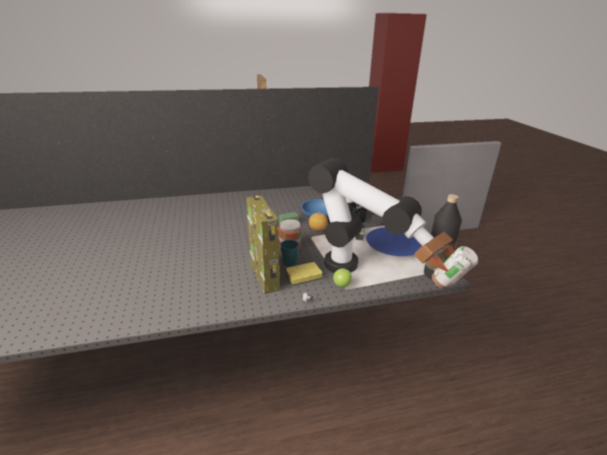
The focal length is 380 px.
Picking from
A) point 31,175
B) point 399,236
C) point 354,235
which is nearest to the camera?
point 354,235

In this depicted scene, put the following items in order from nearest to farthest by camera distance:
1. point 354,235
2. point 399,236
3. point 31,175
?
point 354,235, point 399,236, point 31,175

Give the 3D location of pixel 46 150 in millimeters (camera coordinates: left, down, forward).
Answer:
(1151, -345, 1707)

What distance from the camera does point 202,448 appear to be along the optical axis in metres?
1.435

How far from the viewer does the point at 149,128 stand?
176.0 centimetres

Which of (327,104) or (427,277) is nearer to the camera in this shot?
(427,277)

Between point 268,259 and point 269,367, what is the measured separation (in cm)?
80.2

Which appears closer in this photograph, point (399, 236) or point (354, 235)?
point (354, 235)

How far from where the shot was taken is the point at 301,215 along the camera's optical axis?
1.774 meters

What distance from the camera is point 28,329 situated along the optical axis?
43.78 inches

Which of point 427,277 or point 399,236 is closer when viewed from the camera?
point 427,277

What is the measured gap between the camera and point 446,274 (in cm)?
113.9

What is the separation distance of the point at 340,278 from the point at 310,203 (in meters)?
0.621

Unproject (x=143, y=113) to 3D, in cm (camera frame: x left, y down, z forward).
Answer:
(72.7, -51.9, 172.4)

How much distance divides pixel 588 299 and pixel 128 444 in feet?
8.345

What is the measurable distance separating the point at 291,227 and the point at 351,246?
0.823 ft

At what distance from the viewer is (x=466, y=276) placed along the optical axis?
2424mm

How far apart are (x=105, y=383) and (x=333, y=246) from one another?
3.991 ft

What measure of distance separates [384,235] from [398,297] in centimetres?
39.7

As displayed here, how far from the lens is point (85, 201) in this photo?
6.079 feet

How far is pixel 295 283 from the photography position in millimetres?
1305

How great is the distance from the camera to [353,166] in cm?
209.4

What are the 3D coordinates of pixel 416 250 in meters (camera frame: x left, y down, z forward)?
(-0.450, 0.091, 1.493)
